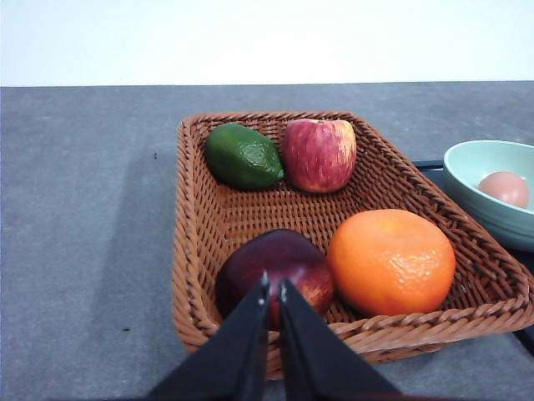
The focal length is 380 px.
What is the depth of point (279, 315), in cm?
10.6
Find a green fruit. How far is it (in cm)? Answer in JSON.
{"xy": [241, 157], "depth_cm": 34.5}
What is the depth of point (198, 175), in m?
0.312
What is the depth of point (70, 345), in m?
0.234
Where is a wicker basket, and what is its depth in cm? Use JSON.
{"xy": [195, 241], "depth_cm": 22.5}
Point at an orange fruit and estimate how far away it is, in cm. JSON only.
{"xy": [390, 261], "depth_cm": 21.3}
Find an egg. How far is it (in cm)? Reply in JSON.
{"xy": [506, 189], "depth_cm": 34.1}
